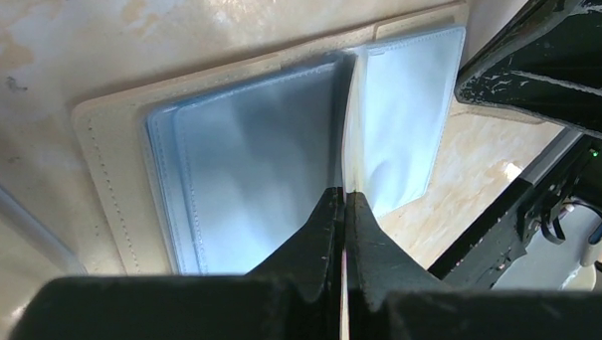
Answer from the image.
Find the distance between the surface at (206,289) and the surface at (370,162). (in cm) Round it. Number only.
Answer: 16
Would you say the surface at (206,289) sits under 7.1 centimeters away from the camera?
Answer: Yes
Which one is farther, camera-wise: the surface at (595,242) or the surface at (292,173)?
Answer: surface at (595,242)
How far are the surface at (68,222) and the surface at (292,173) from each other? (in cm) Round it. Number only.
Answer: 7
